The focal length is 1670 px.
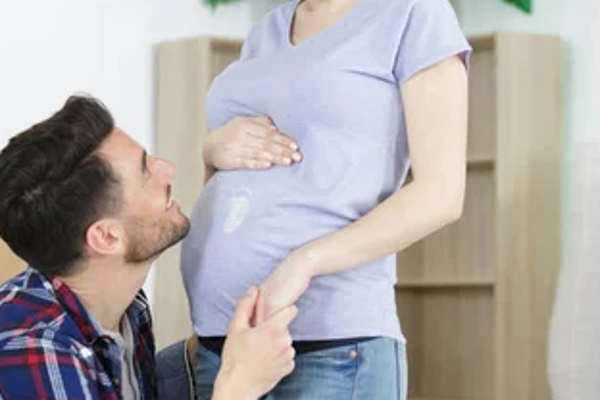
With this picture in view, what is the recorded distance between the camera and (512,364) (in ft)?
17.0

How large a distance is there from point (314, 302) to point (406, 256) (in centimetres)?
389

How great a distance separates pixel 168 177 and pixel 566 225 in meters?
3.65

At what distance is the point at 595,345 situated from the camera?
4.84 meters

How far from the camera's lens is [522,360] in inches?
204

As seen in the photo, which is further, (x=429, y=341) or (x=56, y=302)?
(x=429, y=341)

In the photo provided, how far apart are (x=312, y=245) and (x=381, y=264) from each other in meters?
0.11

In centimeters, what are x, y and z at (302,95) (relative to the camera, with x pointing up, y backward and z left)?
(11, -176, 0)

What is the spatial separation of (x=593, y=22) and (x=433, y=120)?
3760 millimetres

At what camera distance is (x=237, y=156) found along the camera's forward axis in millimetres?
1769

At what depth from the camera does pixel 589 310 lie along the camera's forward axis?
15.9ft

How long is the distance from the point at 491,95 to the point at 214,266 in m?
3.64

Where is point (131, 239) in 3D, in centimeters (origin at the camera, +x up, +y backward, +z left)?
(-4, -176, 18)

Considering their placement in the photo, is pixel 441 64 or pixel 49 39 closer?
pixel 441 64

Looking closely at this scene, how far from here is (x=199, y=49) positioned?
5.39m

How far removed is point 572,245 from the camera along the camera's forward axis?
4.87 metres

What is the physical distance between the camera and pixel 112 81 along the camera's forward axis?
5468 millimetres

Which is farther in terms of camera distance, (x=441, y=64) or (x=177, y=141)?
(x=177, y=141)

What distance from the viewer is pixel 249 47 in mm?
1897

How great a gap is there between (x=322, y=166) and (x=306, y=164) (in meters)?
0.02

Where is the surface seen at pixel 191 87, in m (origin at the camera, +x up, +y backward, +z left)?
(0.36, -5.39, 0.35)
